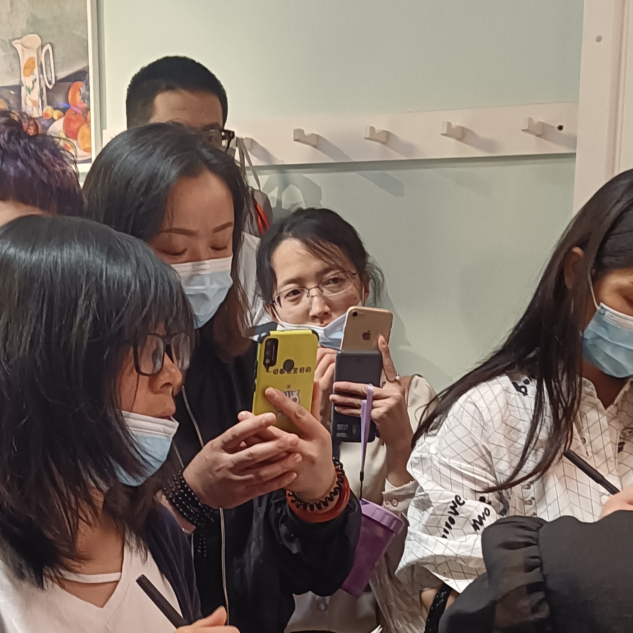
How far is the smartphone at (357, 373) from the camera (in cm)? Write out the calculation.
Opposite edges: (360, 351), (353, 442)
Actual span across the view: about 13.0 cm
Span in pixels = sqrt((360 - 353)^2 + (442 - 351)^2) = 91 px
Focal length: about 1120 px
Distance from the camera = focal length * actual span / span in pixels = 1120 * 13.0 / 91 = 160.0 cm
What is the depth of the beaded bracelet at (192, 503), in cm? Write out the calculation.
Opposite edges: (170, 479), (209, 522)
Actual span across the view: about 7.5 cm
Span in pixels = sqrt((209 - 170)^2 + (522 - 479)^2) = 58 px
Distance from the camera = focal length * actual span / span in pixels = 1120 * 7.5 / 58 = 144.8 cm
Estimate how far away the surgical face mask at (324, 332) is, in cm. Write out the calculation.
Opposite edges: (277, 327), (346, 319)
Actual span across the view: about 10.2 cm
Span in pixels = sqrt((346 - 277)^2 + (327 - 319)^2) = 69 px
Distance from the camera = focal length * actual span / span in pixels = 1120 * 10.2 / 69 = 165.6 cm
